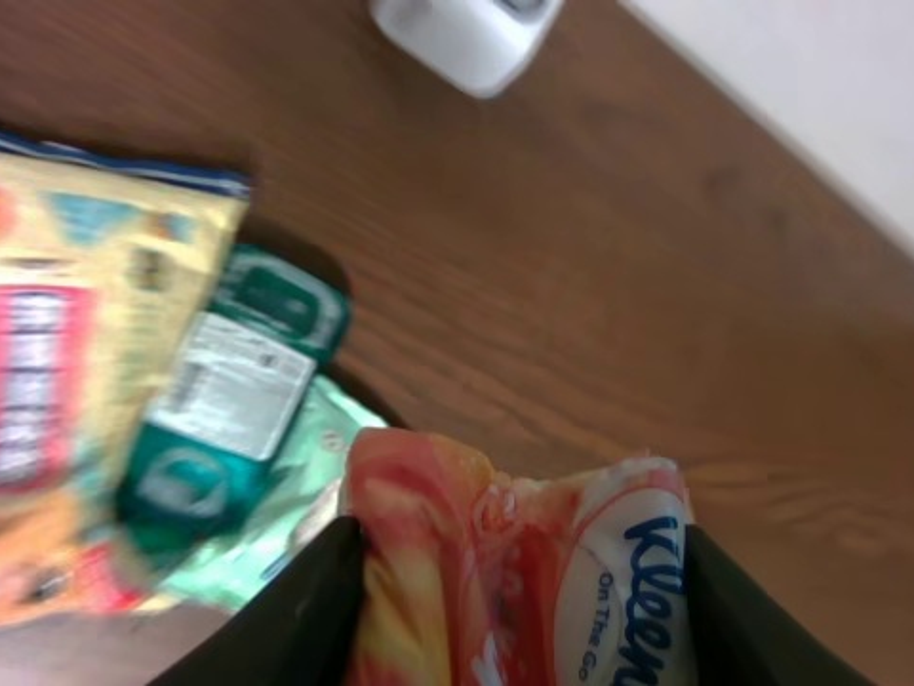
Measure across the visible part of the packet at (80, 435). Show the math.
Real size ≈ 20.5 cm
Edges: (80, 151), (80, 610)
Size in pixels = 610 - 151 = 459 px
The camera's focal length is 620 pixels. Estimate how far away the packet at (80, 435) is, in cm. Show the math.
Distance = focal length * real size / size in pixels = 620 * 20.5 / 459 = 27.7 cm
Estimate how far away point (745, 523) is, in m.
0.55
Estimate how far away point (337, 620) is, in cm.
6.7
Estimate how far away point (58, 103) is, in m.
0.29
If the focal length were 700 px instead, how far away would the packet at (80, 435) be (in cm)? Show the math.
Distance = focal length * real size / size in pixels = 700 * 20.5 / 459 = 31.3 cm
